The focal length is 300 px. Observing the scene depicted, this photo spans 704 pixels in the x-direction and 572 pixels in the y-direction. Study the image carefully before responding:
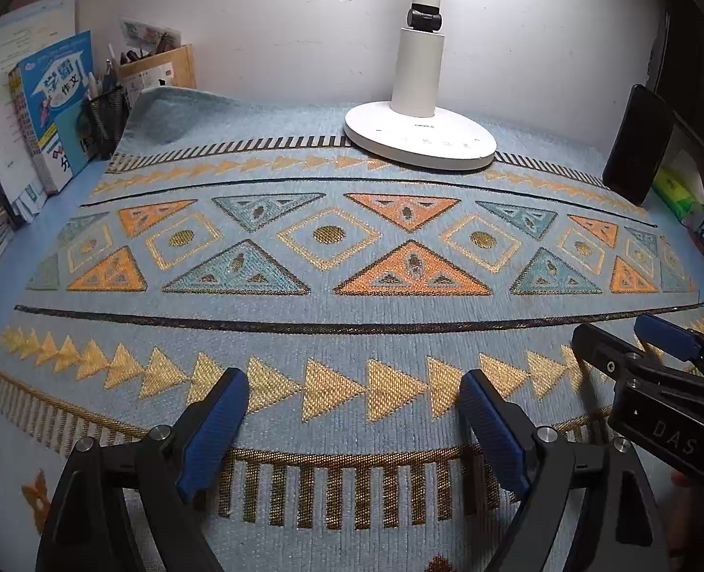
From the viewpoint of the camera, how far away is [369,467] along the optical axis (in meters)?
0.096

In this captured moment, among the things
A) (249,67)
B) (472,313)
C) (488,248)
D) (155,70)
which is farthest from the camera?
(249,67)

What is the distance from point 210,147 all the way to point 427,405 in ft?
0.978

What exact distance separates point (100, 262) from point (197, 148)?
161 mm

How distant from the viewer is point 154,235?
17.2cm

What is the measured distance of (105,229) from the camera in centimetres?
17.8

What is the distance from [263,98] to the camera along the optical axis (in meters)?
0.311

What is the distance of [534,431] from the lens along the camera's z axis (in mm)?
68

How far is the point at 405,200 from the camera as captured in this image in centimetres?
19.9

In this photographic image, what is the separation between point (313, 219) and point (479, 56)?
1.036 ft

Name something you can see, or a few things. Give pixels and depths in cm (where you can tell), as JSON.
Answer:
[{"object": "patterned mat", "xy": [355, 316], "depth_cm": 13.9}, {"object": "cardboard box", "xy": [159, 71], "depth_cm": 20.7}, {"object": "mesh pen holder", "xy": [105, 118]}]

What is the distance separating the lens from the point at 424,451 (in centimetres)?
10.0

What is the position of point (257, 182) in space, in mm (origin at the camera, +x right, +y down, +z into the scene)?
(-72, -79, 210)

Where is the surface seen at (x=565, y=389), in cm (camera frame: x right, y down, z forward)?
(10.6, 5.1, 11.3)

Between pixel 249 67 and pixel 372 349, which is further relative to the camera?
pixel 249 67

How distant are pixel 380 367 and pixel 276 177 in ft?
0.540

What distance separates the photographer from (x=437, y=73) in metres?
0.239

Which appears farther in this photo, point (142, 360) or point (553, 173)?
point (553, 173)
